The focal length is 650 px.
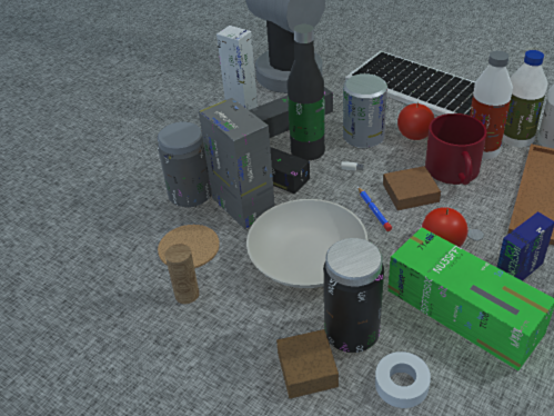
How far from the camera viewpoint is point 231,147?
904 mm

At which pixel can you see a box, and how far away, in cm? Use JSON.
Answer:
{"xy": [308, 364], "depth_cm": 78.0}

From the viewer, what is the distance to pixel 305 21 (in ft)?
3.930

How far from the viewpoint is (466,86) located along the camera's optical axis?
1239 mm

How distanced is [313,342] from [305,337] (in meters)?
0.012

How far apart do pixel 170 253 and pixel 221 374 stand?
6.56 inches

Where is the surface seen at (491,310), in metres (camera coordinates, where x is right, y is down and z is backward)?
(0.256, 0.123, -0.770)

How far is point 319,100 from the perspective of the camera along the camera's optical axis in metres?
1.044

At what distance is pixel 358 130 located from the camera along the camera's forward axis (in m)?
1.106

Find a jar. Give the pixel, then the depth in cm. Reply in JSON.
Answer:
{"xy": [353, 294], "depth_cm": 74.1}

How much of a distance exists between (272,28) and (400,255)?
1.882 ft

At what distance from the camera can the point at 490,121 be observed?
1041 mm

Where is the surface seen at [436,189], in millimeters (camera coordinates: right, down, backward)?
(249, -28, -1006)

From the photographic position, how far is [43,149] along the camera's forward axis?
118.2cm

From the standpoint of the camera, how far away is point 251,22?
1.511 m
